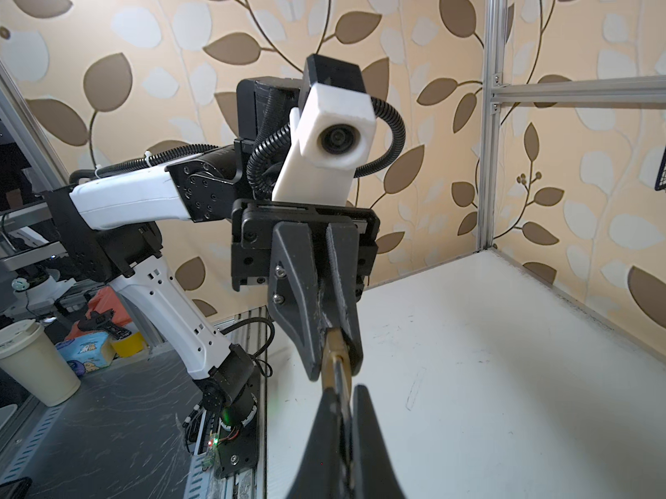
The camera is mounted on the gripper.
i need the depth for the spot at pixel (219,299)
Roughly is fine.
81 cm

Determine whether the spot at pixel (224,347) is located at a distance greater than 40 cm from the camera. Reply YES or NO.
YES

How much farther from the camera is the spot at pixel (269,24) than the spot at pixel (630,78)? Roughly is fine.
15 cm

